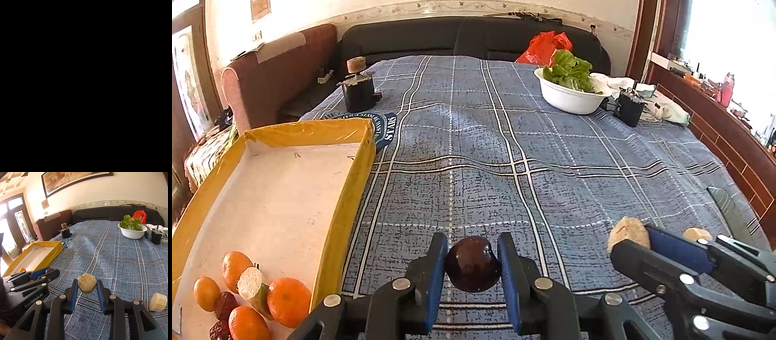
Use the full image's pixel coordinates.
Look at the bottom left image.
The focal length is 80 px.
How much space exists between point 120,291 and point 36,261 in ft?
1.196

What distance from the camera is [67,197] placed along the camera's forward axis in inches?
62.46

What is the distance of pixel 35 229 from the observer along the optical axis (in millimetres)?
1219

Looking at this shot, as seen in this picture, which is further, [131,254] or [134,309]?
[131,254]

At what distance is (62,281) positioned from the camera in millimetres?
218

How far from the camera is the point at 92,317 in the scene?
0.398 ft

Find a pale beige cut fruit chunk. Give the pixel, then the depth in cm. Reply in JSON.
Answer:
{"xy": [87, 283], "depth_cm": 11.5}

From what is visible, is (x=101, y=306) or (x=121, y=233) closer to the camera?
(x=101, y=306)

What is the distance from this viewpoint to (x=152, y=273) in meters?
0.158

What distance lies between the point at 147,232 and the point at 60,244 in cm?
43.9

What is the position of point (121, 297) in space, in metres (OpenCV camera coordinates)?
(0.081, 0.088, 0.139)

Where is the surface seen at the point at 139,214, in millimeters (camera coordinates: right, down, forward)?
(714, -563, 755)

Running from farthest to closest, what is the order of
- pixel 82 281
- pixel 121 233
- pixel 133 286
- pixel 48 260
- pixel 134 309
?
pixel 121 233
pixel 48 260
pixel 133 286
pixel 82 281
pixel 134 309

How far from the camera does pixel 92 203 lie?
147.5 centimetres

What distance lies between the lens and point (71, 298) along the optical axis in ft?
0.255

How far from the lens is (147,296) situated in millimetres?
118

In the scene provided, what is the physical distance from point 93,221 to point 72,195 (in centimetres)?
150.3

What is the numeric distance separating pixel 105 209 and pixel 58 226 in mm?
1000
